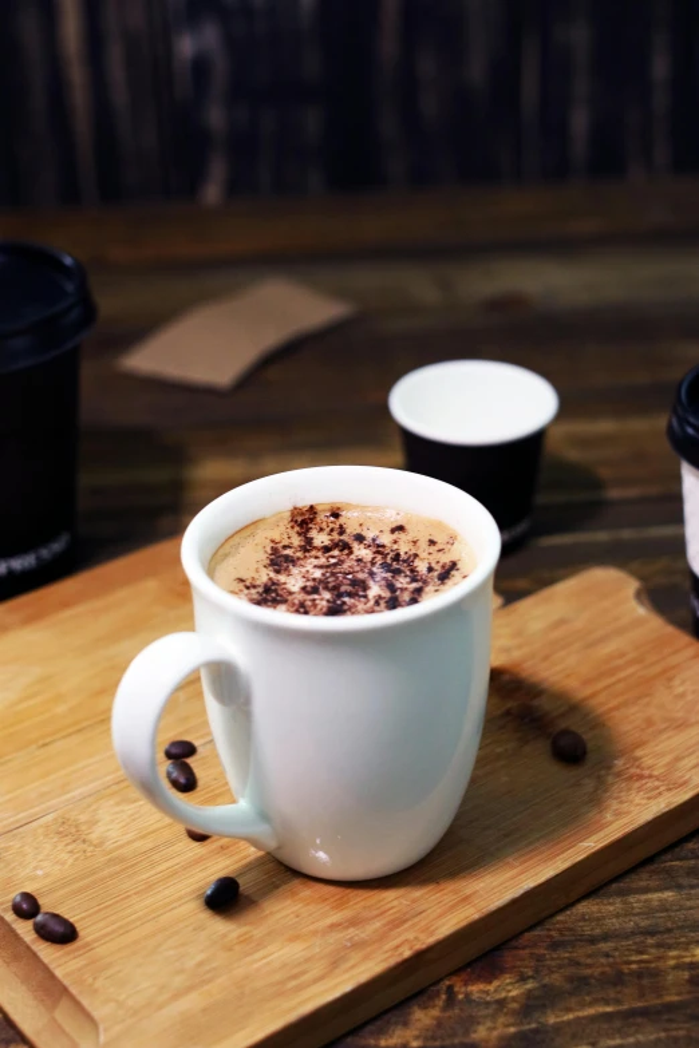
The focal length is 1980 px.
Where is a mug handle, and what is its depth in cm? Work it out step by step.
Position in the image: (143, 732)
Edge pixels: (143, 649), (213, 834)
Apparent size = √((213 - 143)² + (834 - 649)²) = 198 px
Actual size ≈ 5.3 cm
Depth = focal length · actual size / apparent size = 1980 · 5.3 / 198 = 53.0 cm
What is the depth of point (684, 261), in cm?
109.6
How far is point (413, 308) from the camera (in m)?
1.04
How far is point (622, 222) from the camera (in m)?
1.17
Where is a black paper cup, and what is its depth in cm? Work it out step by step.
Position in the image: (478, 432)
Edge pixels: (426, 367), (530, 524)
Apparent size = √((530 - 426)² + (524 - 367)²) = 188 px
Actual size ≈ 7.7 cm
Depth = focal length · actual size / apparent size = 1980 · 7.7 / 188 = 81.1 cm
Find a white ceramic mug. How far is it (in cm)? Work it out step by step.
Position in the image: (326, 691)
Edge pixels: (269, 851), (406, 474)
Apparent size = √((406 - 269)² + (851 - 474)²) = 401 px
Actual size ≈ 11.2 cm
Depth = focal length · actual size / apparent size = 1980 · 11.2 / 401 = 55.3 cm
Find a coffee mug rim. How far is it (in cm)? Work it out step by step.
Position in the image: (334, 621)
Edge pixels: (184, 568), (497, 560)
Apparent size = √((497 - 184)² + (568 - 560)²) = 313 px
Actual size ≈ 8.5 cm
Depth = focal length · actual size / apparent size = 1980 · 8.5 / 313 = 53.8 cm
